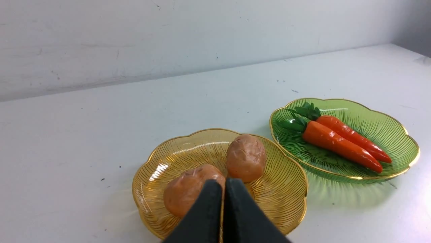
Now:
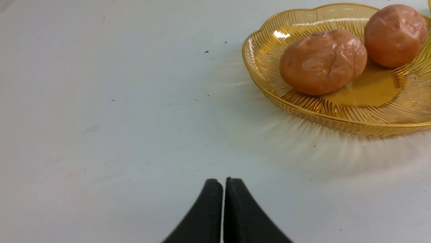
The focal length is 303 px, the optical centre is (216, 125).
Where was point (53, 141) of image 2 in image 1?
out of view
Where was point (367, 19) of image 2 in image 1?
[229, 142]
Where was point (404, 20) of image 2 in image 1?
[248, 152]
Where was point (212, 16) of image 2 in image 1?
[107, 137]
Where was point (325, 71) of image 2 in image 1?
hidden
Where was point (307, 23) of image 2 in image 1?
[185, 148]
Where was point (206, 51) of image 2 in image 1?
[102, 179]
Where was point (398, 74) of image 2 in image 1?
[253, 187]
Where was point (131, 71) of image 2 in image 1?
[29, 211]
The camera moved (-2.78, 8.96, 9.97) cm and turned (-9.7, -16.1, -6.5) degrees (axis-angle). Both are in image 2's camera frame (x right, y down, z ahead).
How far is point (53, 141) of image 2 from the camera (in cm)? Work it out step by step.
Match in image 1: out of view, so can't triangulate
Estimated depth ≈ 31.8 cm
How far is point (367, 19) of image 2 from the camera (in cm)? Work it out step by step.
Match in image 1: (229, 142)
Lens distortion: small
With the camera's turn undone = (229, 142) rotated by (9.7, 16.1, 6.5) degrees = (319, 96)
Parallax in y = 96 - 19 = 77 px
Pixels from centre = 96 - 125 = -29 px
Depth = (focal length * move down - pixels from centre * move ahead) / parallax = (303 * 8.96 - (-29) * 9.97) / 77 = (2714.88 - (-289.13)) / 77 = 3004.01 / 77 = 39.0 cm
